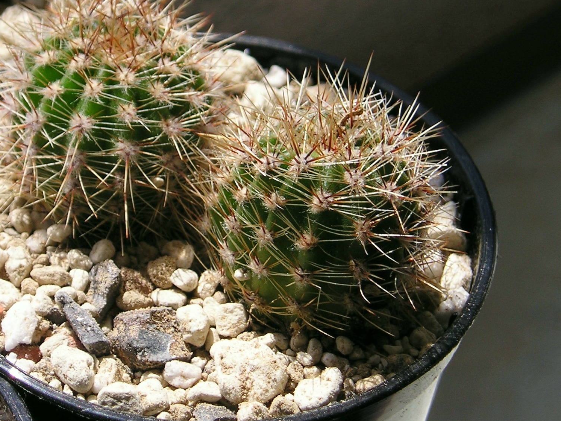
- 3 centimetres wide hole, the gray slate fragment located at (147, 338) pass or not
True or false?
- True
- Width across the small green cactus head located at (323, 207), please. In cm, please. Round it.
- 4 centimetres or so.
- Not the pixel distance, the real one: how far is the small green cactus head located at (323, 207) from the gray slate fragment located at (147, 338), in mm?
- Around 37 millimetres, point to point.
